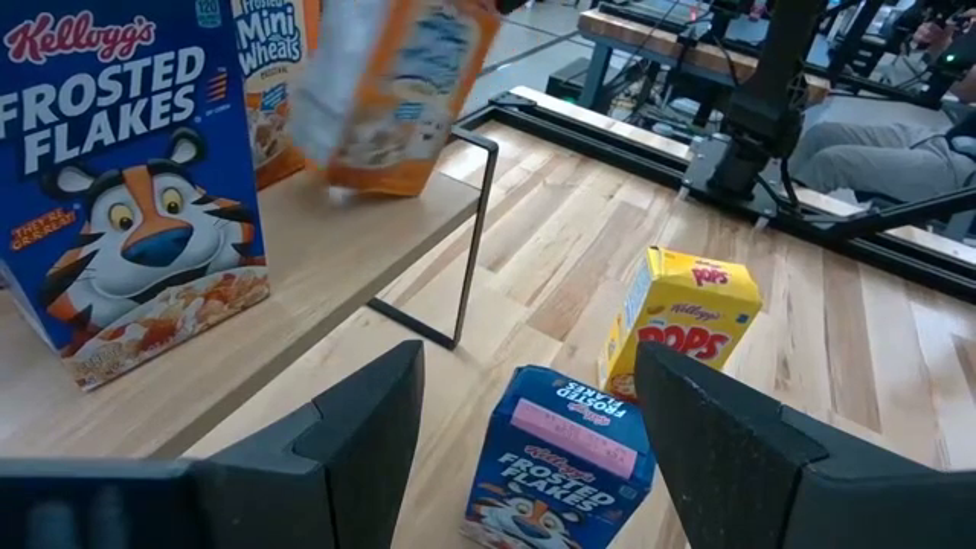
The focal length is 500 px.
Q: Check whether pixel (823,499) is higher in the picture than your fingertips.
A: no
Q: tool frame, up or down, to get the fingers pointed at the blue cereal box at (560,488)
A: down
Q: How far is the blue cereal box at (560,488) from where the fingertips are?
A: 5 in
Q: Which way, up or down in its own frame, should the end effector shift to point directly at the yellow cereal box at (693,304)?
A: down
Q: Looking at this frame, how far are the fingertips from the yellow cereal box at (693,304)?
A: 10 in
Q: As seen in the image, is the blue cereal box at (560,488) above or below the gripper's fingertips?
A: below
